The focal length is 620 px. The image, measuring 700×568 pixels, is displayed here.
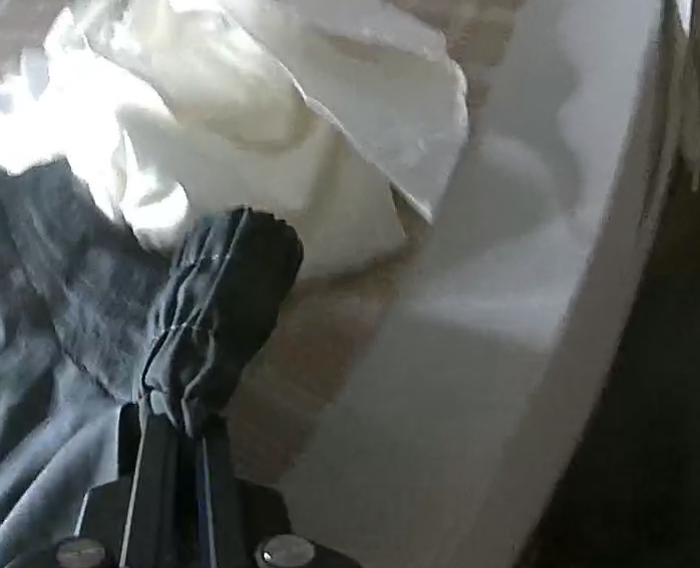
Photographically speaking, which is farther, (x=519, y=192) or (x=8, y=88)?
(x=8, y=88)

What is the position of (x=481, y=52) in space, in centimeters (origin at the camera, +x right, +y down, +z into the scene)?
(8.2, -13.1, 33.8)

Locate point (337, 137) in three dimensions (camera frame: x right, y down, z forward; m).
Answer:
(-0.005, -0.070, 0.294)

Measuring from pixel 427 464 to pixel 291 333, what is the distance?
0.09 m

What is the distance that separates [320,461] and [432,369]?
0.200ft

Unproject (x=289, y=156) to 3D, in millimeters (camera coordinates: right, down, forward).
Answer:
(-28, -60, 288)

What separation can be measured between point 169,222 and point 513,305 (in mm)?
155

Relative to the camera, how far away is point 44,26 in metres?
0.56

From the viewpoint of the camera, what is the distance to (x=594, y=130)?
11.47 inches

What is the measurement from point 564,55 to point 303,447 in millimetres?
249

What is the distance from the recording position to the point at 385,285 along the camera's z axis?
287 millimetres

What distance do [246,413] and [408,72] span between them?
0.18 metres

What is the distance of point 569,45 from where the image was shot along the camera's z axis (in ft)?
1.05

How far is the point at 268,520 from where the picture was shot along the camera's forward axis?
3.57 inches

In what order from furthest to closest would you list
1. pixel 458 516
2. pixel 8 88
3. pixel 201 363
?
pixel 8 88 → pixel 458 516 → pixel 201 363

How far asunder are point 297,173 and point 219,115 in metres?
0.05

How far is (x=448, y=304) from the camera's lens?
273 mm

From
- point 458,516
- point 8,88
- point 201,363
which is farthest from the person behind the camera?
point 8,88

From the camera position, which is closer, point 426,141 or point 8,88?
point 426,141

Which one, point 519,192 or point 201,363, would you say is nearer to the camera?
point 201,363

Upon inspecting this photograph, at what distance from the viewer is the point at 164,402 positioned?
0.12 m

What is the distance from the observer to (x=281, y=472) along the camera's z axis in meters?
0.26

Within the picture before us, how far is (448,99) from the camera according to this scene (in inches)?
11.51
